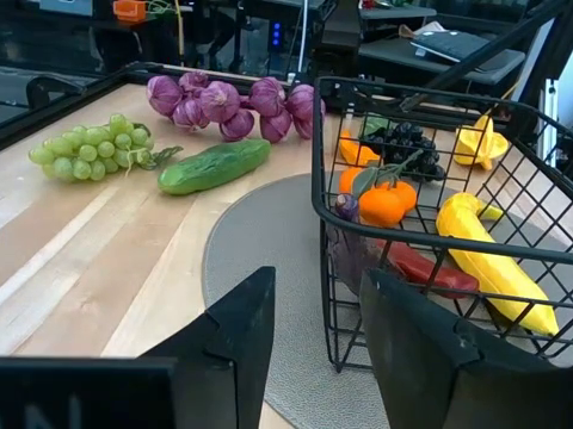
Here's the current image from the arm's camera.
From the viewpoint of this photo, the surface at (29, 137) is 50.8 centimeters away.
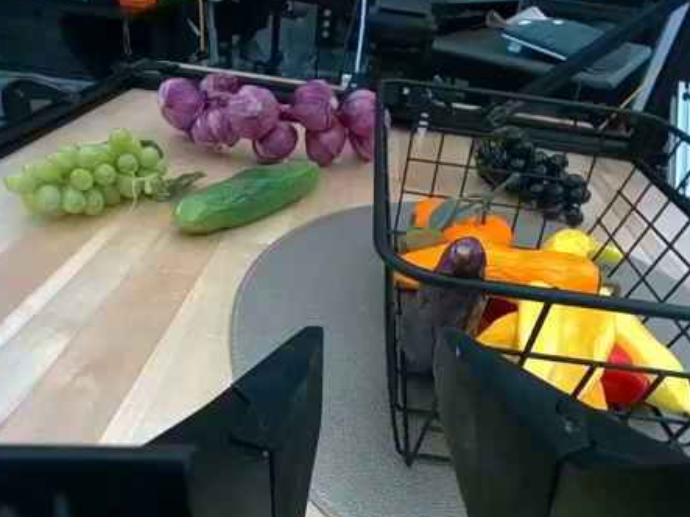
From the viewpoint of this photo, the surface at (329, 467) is 25.0 centimeters away.
